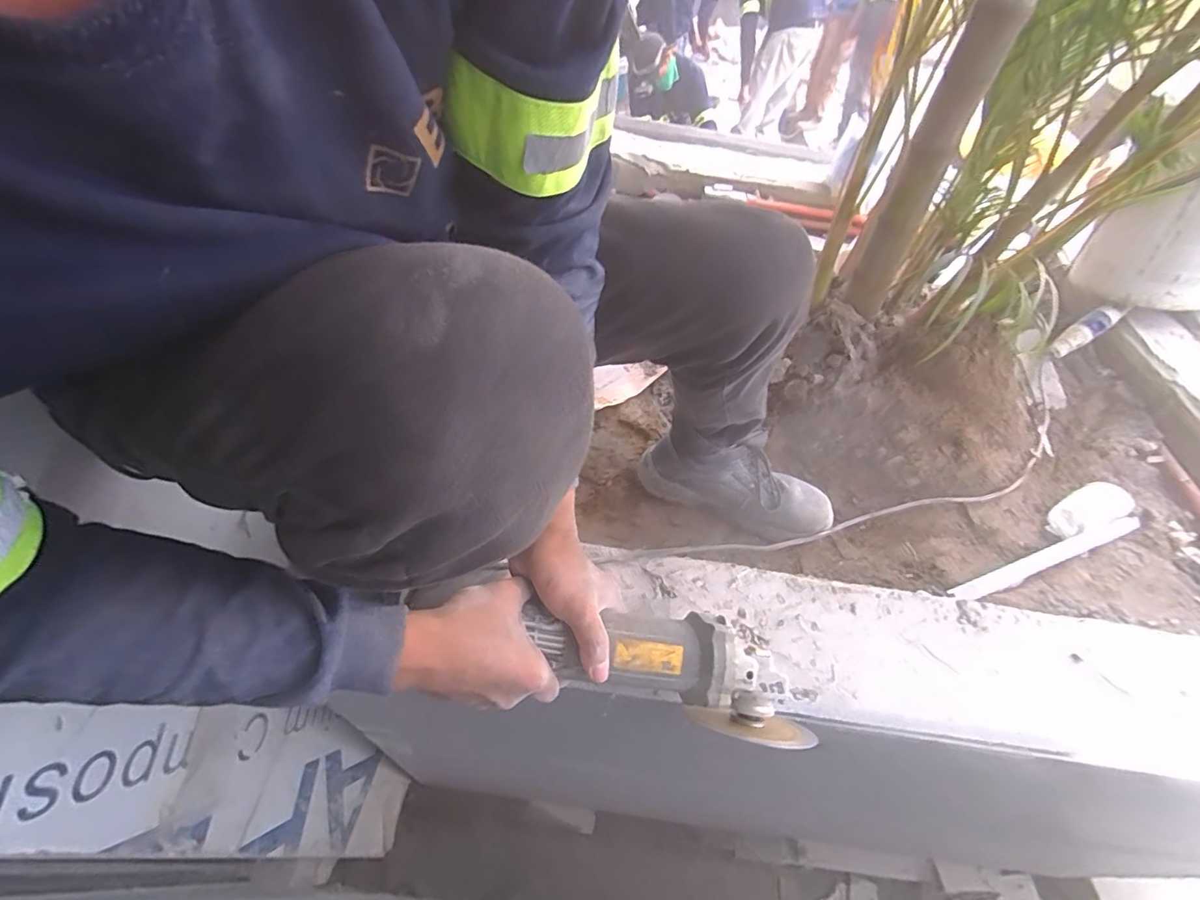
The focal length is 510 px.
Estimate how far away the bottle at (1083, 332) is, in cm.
110.8
